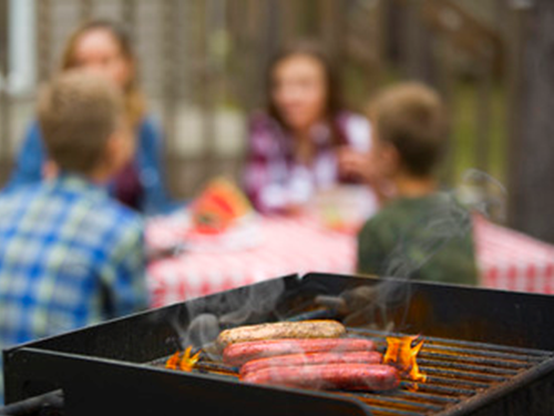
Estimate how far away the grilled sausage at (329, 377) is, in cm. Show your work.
Edge pixels: (241, 378), (399, 377)
Actual size ≈ 14.2 cm
Apparent size = sqrt((399 - 241)^2 + (378 - 377)^2) = 158 px
Focal length ≈ 1600 px
Depth = focal length * actual size / apparent size = 1600 * 14.2 / 158 = 143.8 cm
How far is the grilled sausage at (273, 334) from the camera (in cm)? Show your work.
Edge pixels: (217, 337), (344, 326)
Actual size ≈ 12.3 cm
Apparent size = sqrt((344 - 217)^2 + (337 - 326)^2) = 127 px
Depth = focal length * actual size / apparent size = 1600 * 12.3 / 127 = 155.0 cm
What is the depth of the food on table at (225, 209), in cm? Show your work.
Edge pixels: (194, 227), (243, 193)
Actual size ≈ 12.2 cm
Apparent size = sqrt((243 - 194)^2 + (227 - 193)^2) = 60 px
Depth = focal length * actual size / apparent size = 1600 * 12.2 / 60 = 325.3 cm
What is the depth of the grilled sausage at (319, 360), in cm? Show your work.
Edge pixels: (239, 367), (381, 355)
Actual size ≈ 12.8 cm
Apparent size = sqrt((381 - 239)^2 + (367 - 355)^2) = 143 px
Depth = focal length * actual size / apparent size = 1600 * 12.8 / 143 = 143.2 cm
